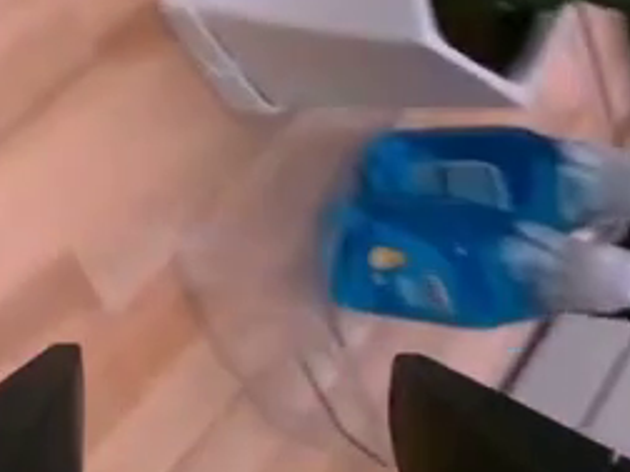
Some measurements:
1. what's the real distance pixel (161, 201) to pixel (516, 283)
18.5 cm
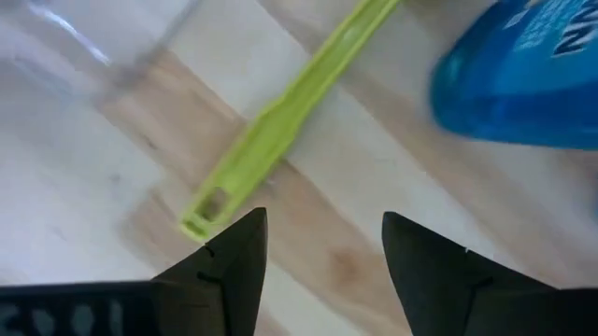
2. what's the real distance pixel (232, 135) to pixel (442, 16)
12.7 cm
